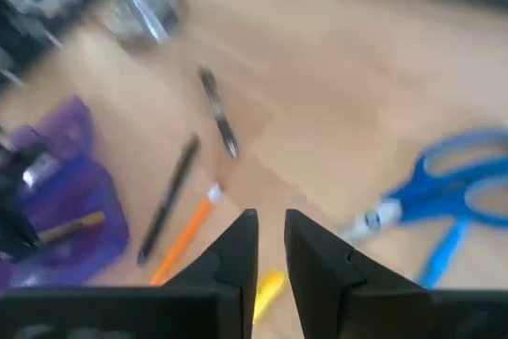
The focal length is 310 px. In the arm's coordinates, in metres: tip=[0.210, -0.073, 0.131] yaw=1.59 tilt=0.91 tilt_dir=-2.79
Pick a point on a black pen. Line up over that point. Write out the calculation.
Black pen: at (181, 172)
Going straight down, the gripper lands at: (336, 275)
Offset right in the image: about -0.148 m
Offset up in the image: about 0.113 m
Image right, in the arm's axes = (cos(yaw), sin(yaw)) = (cos(1.59), sin(1.59)) = (-0.019, 1.000)
Image up, in the arm's axes = (-sin(yaw), cos(yaw)) = (-1.000, -0.019)
Move = offset right * image right + offset up * image up = -0.148 * (-0.019, 1.000) + 0.113 * (-1.000, -0.019) = (-0.110, -0.150) m
Goal = tip + move = (0.210, -0.073) + (-0.110, -0.150) = (0.100, -0.223) m
Distance to move = sqrt((-0.110)^2 + (-0.150)^2) = 0.186 m
Lined up to begin with (within 0.02 m)? 0.186 >= 0.02, so no
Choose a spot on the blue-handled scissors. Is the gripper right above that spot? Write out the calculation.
Blue-handled scissors: at (433, 196)
Going straight down, the gripper lands at: (336, 275)
Offset right in the image: about 0.077 m
Offset up in the image: about 0.052 m
Image right, in the arm's axes = (cos(yaw), sin(yaw)) = (cos(1.59), sin(1.59)) = (-0.019, 1.000)
Image up, in the arm's axes = (-sin(yaw), cos(yaw)) = (-1.000, -0.019)
Move = offset right * image right + offset up * image up = 0.077 * (-0.019, 1.000) + 0.052 * (-1.000, -0.019) = (-0.053, 0.076) m
Goal = tip + move = (0.210, -0.073) + (-0.053, 0.076) = (0.157, 0.003) m
Distance to move = sqrt((-0.053)^2 + 0.076^2) = 0.093 m
Lined up (within 0.02 m)? 0.093 >= 0.02, so no
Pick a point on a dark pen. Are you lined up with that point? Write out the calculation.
Dark pen: at (207, 78)
Going straight down, the gripper lands at: (336, 275)
Offset right in the image: about -0.120 m
Offset up in the image: about 0.229 m
Image right, in the arm's axes = (cos(yaw), sin(yaw)) = (cos(1.59), sin(1.59)) = (-0.019, 1.000)
Image up, in the arm's axes = (-sin(yaw), cos(yaw)) = (-1.000, -0.019)
Move = offset right * image right + offset up * image up = -0.120 * (-0.019, 1.000) + 0.229 * (-1.000, -0.019) = (-0.227, -0.124) m
Goal = tip + move = (0.210, -0.073) + (-0.227, -0.124) = (-0.017, -0.197) m
Distance to move = sqrt((-0.227)^2 + (-0.124)^2) = 0.259 m
Lined up (within 0.02 m)? 0.259 >= 0.02, so no
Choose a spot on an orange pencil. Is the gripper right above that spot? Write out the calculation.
Orange pencil: at (205, 207)
Going straight down, the gripper lands at: (336, 275)
Offset right in the image: about -0.115 m
Offset up in the image: about 0.068 m
Image right, in the arm's axes = (cos(yaw), sin(yaw)) = (cos(1.59), sin(1.59)) = (-0.019, 1.000)
Image up, in the arm's axes = (-sin(yaw), cos(yaw)) = (-1.000, -0.019)
Move = offset right * image right + offset up * image up = -0.115 * (-0.019, 1.000) + 0.068 * (-1.000, -0.019) = (-0.066, -0.116) m
Goal = tip + move = (0.210, -0.073) + (-0.066, -0.116) = (0.144, -0.189) m
Distance to move = sqrt((-0.066)^2 + (-0.116)^2) = 0.133 m
Lined up (within 0.02 m)? 0.133 >= 0.02, so no
